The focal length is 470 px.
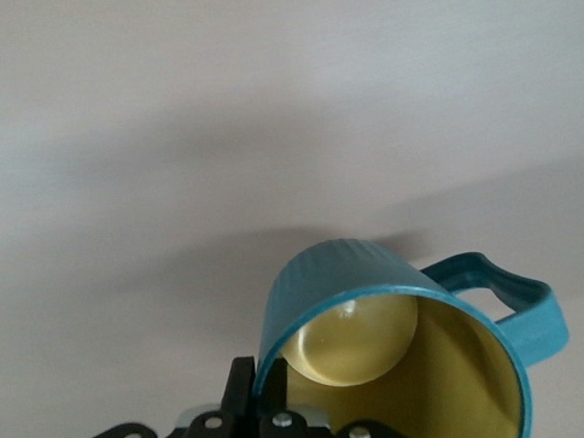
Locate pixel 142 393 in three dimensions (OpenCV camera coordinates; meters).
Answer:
(-0.099, 0.116, 0.309)

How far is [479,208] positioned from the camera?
0.266 metres

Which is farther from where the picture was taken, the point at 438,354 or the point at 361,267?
the point at 438,354

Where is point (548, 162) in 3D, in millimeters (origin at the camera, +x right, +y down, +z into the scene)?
(142, -32, 258)

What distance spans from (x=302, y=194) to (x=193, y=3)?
0.120 meters

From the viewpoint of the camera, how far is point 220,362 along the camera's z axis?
29.9 centimetres

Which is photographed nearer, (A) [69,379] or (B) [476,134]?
(B) [476,134]

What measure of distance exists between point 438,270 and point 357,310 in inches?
1.92

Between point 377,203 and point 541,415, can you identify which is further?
point 541,415

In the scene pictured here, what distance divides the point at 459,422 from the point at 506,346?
5.2 cm

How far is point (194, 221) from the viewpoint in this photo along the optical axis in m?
0.277

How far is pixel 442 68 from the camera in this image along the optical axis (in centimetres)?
24.9

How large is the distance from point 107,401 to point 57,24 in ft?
0.777

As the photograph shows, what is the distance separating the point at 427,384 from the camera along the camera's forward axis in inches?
7.71

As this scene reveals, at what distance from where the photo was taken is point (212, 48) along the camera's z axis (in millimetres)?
253

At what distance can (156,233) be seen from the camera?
281mm

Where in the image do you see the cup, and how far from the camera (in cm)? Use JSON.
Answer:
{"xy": [409, 356], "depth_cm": 21.4}

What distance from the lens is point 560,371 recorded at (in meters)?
0.288
